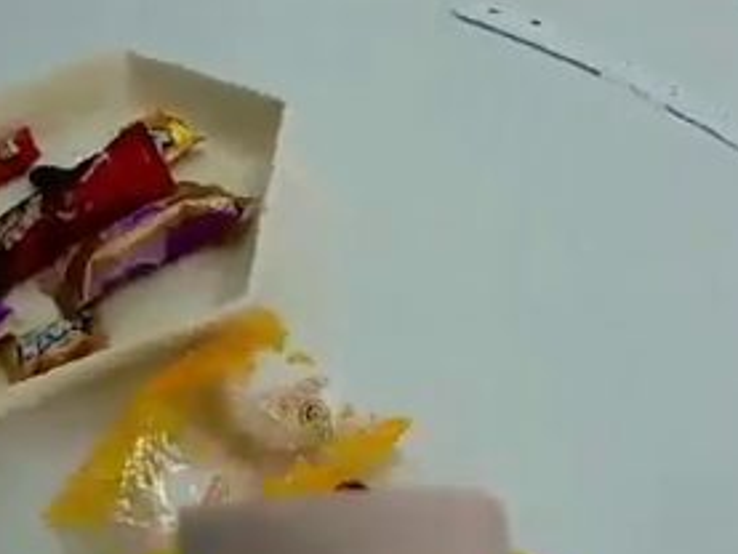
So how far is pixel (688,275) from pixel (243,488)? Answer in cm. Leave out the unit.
21.9
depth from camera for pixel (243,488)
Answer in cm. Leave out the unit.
14.7
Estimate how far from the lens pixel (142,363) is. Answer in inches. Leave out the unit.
7.2
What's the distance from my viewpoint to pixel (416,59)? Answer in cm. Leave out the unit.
35.0
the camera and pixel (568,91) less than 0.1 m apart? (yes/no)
no
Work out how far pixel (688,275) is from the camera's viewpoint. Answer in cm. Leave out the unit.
24.0
